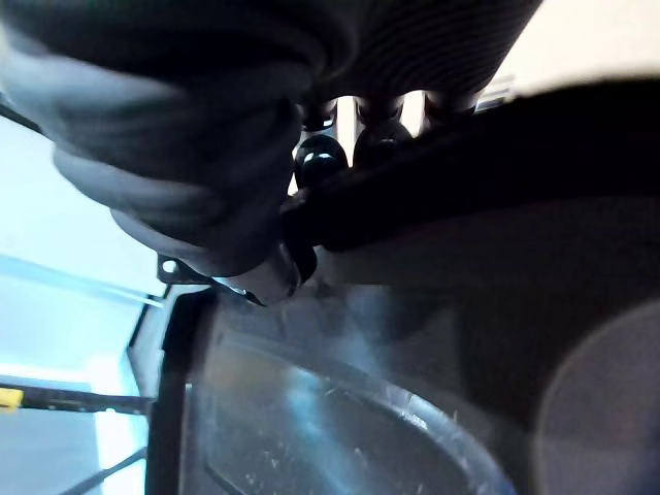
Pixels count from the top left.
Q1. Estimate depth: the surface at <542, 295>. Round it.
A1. roughly 9 centimeters

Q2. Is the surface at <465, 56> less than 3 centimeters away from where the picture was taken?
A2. no

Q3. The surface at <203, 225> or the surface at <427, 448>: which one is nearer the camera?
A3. the surface at <203, 225>

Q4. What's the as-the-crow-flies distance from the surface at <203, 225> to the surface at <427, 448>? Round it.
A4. roughly 10 centimeters

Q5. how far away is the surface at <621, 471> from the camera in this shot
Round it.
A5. roughly 8 centimeters

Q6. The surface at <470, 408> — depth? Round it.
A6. roughly 10 centimeters

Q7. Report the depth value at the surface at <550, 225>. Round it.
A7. roughly 9 centimeters

